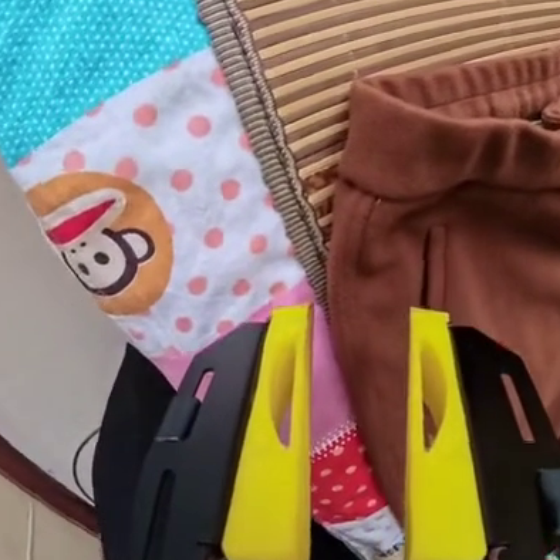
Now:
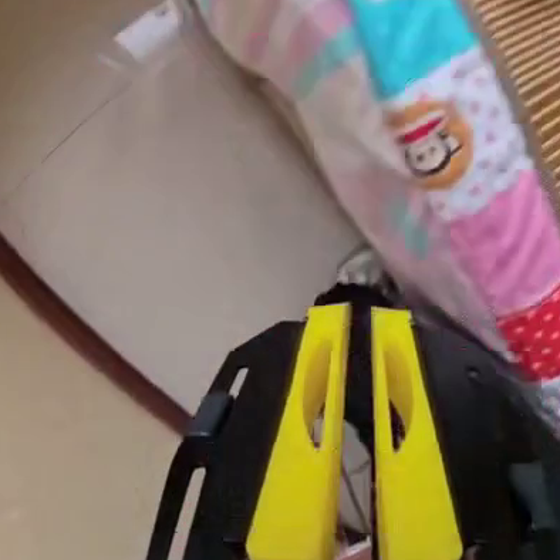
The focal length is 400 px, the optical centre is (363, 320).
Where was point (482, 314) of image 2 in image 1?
hidden
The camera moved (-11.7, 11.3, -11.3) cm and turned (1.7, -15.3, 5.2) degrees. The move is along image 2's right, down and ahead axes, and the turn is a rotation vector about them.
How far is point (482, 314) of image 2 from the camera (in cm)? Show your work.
Same point in image 1: hidden, so can't triangulate
Depth ≈ 40.3 cm
